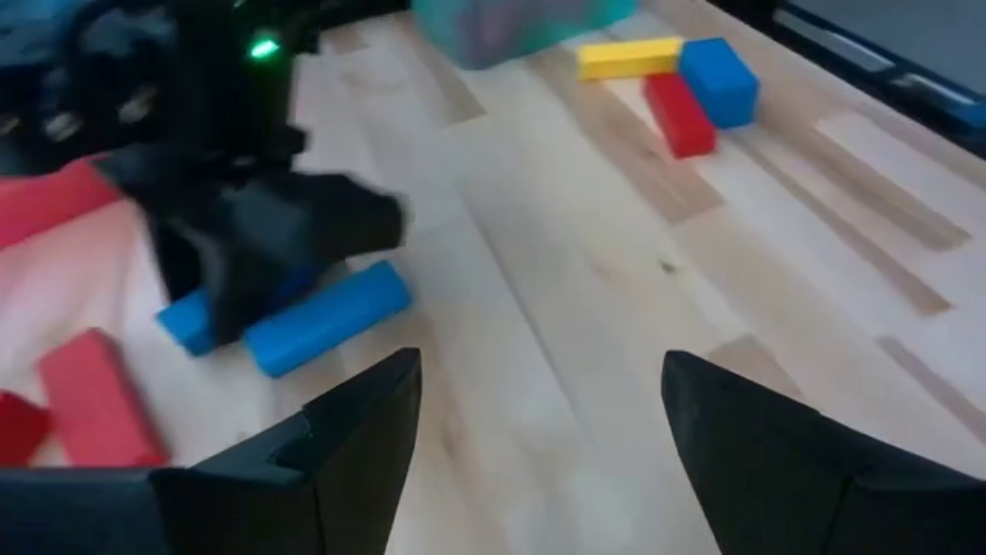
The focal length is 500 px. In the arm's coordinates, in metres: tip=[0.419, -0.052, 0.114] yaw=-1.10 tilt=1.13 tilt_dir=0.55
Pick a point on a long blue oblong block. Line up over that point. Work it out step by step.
Long blue oblong block: at (355, 306)
Where the gripper would land: (573, 526)
Offset right in the image ≈ -0.092 m
Offset up in the image ≈ 0.096 m
Image right, in the arm's axes = (cos(yaw), sin(yaw)) = (cos(-1.10), sin(-1.10)) = (0.454, -0.891)
Image up, in the arm's axes = (-sin(yaw), cos(yaw)) = (0.891, 0.454)
Move = offset right * image right + offset up * image up = -0.092 * (0.454, -0.891) + 0.096 * (0.891, 0.454) = (0.044, 0.126) m
Goal = tip + move = (0.419, -0.052) + (0.044, 0.126) = (0.463, 0.074) m
Length of the move = sqrt(0.044^2 + 0.126^2) = 0.133 m
Lined up to begin with (within 0.02 m)? 0.133 >= 0.02, so no
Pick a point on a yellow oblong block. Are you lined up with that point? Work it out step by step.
Yellow oblong block: at (610, 60)
Where the gripper would land: (573, 526)
Offset right in the image ≈ 0.062 m
Offset up in the image ≈ 0.301 m
Image right, in the arm's axes = (cos(yaw), sin(yaw)) = (cos(-1.10), sin(-1.10)) = (0.454, -0.891)
Image up, in the arm's axes = (-sin(yaw), cos(yaw)) = (0.891, 0.454)
Move = offset right * image right + offset up * image up = 0.062 * (0.454, -0.891) + 0.301 * (0.891, 0.454) = (0.296, 0.081) m
Goal = tip + move = (0.419, -0.052) + (0.296, 0.081) = (0.715, 0.029) m
Length of the move = sqrt(0.296^2 + 0.081^2) = 0.307 m
Lined up (within 0.02 m)? 0.307 >= 0.02, so no
